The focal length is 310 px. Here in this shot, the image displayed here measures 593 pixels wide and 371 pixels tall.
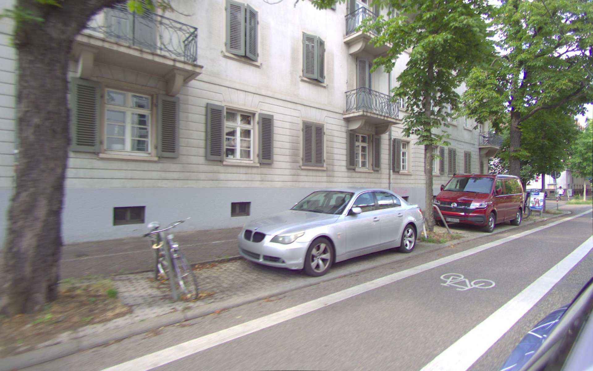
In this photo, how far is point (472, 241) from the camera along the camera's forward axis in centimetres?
869

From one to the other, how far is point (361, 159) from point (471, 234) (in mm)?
5891

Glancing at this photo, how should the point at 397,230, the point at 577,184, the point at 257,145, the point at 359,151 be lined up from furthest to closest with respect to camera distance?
the point at 577,184
the point at 359,151
the point at 257,145
the point at 397,230

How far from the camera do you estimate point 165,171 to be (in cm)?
852

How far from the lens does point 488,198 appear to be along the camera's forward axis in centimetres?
1018

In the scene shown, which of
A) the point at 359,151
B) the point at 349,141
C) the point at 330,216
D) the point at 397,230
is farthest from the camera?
the point at 359,151

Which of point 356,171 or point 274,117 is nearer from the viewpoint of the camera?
point 274,117

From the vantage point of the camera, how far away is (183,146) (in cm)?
884

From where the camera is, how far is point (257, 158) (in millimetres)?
10503

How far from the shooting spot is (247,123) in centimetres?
1085

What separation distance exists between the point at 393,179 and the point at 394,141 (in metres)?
1.92

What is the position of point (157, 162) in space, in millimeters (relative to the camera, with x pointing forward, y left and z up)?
(8367, 3701, 517)

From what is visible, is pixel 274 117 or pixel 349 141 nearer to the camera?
pixel 274 117

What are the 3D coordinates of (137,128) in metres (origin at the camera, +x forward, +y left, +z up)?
(8.39, 4.24, 1.42)

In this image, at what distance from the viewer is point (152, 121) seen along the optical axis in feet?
27.4

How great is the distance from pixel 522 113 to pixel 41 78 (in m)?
19.3

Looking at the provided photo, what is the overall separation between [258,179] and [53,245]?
5761 mm

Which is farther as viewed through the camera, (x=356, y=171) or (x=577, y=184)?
(x=577, y=184)

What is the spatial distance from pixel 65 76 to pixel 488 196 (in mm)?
11502

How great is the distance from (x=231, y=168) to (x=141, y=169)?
8.77 feet

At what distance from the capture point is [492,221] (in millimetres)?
10289

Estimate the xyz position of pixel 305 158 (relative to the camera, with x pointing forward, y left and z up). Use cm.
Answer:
(1194, -52, 90)

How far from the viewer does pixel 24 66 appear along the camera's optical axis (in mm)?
3251
